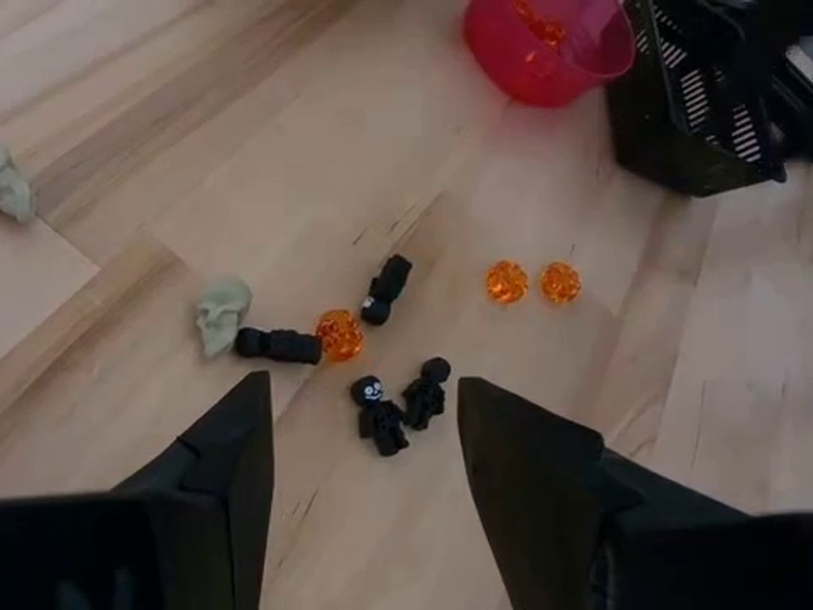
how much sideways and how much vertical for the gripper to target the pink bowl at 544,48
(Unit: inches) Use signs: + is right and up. [4.5, 3.7]
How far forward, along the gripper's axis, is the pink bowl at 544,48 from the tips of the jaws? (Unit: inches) 10.9
